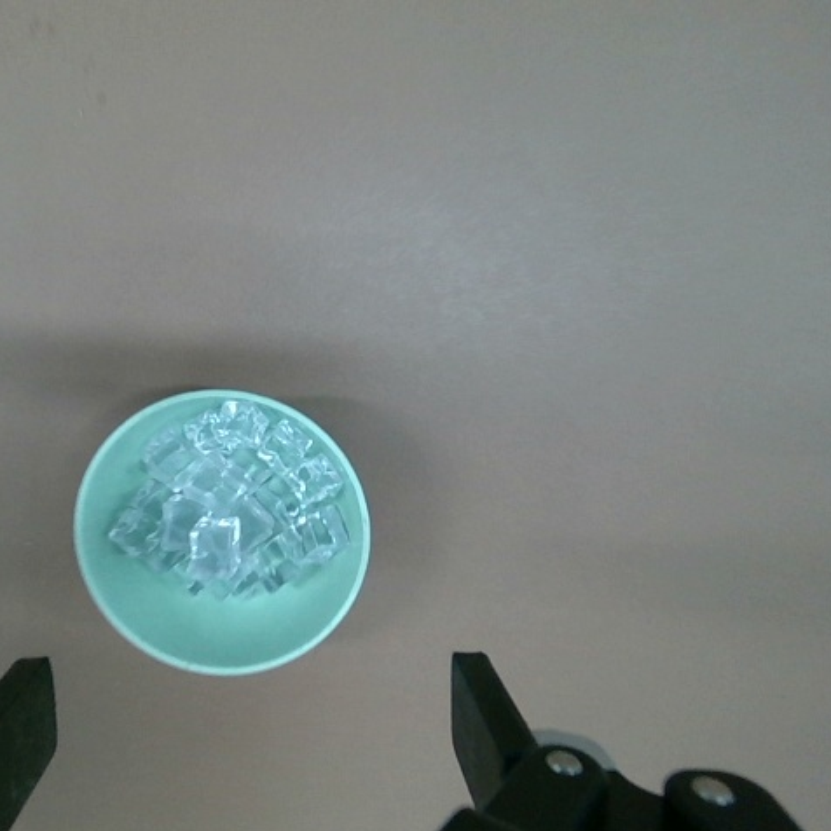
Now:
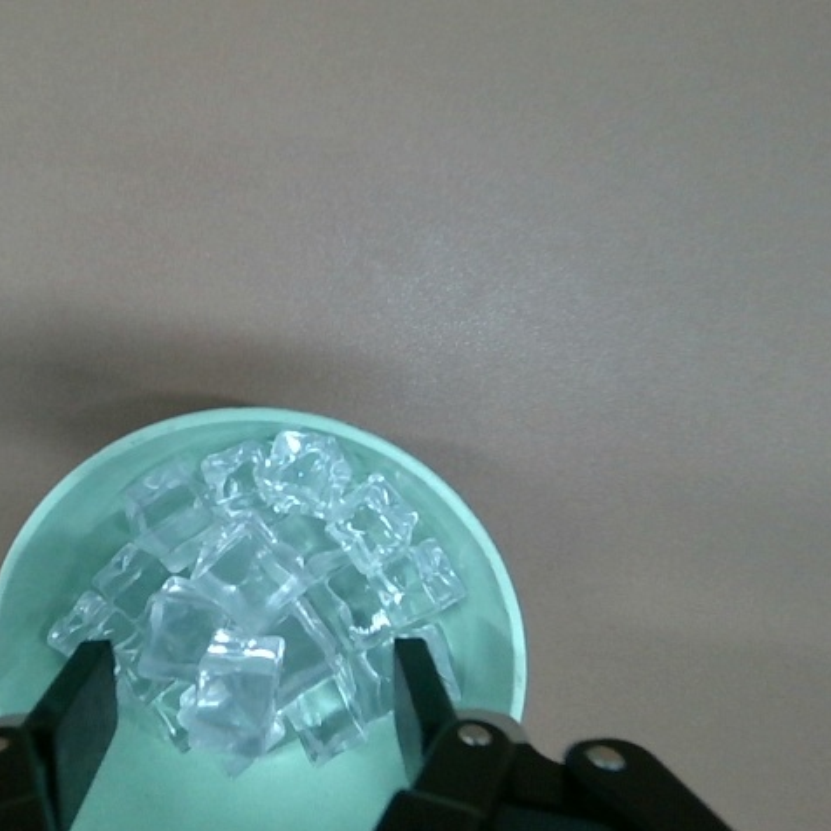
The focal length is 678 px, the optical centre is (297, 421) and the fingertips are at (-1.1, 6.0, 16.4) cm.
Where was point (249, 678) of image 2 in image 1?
[217, 537]
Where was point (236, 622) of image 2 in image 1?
[212, 512]
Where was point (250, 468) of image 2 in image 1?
[210, 425]
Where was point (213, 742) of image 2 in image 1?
[205, 578]
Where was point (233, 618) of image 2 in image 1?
[210, 510]
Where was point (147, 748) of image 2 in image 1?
[174, 596]
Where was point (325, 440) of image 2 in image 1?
[249, 404]
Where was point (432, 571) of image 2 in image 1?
[322, 472]
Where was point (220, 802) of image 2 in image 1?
[218, 620]
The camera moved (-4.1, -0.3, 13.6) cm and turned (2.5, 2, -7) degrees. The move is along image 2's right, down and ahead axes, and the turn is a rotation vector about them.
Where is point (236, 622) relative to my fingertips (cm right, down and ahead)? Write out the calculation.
Same point in image 1: (212, 512)
Lens distortion: small
With the camera's turn undone = (212, 512) rotated by (-2.5, -2, 7) degrees = (175, 530)
Shift in y = 530 - 622 = -92 px
Pixels from centre = 530 - 421 = 109 px
Depth = (focal length · move down - pixels from centre · move ahead) / shift = (678 · (-0.3) - 109 · 13.6) / (-92) = (-203.4 - 1482.4) / (-92) = -1685.8 / (-92) = 18.3 cm
Right of the camera = (x - centre x) · depth / focal length = (236 - 297) · 18.3 / 678 = -1.6 cm
Down from the camera = (y - centre y) · depth / focal length = (622 - 421) · 18.3 / 678 = 5.4 cm
From the fingertips = (right, down, depth) - fingertips = (-1.6, 5.4, 18.3) - (-1.1, 6.0, 16.4) = (-0.5, -0.6, 1.9) cm
If I closed now, would that point be between the fingertips? no
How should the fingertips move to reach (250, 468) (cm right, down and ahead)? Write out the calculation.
Same point in image 1: (210, 425)
Lens distortion: small
With the camera's turn undone = (210, 425) rotated by (-2.5, -2, 7) degrees = (184, 442)
Shift in x = 184 - 250 = -66 px
Pixels from centre = 184 - 297 = -113 px
Depth = (focal length · move right - pixels from centre · move ahead) / shift = (678 · (-4.1) - (-113) · 13.6) / (-66) = (-2779.8 - (-1536.8)) / (-66) = -1243 / (-66) = 18.8 cm
Right of the camera = (x - centre x) · depth / focal length = (250 - 297) · 18.8 / 678 = -1.3 cm
Down from the camera = (y - centre y) · depth / focal length = (468 - 421) · 18.8 / 678 = 1.3 cm
From the fingertips = (right, down, depth) - fingertips = (-1.3, 1.3, 18.8) - (-1.1, 6.0, 16.4) = (-0.2, -4.7, 2.4) cm
If I closed now, would that point be between the fingertips? no
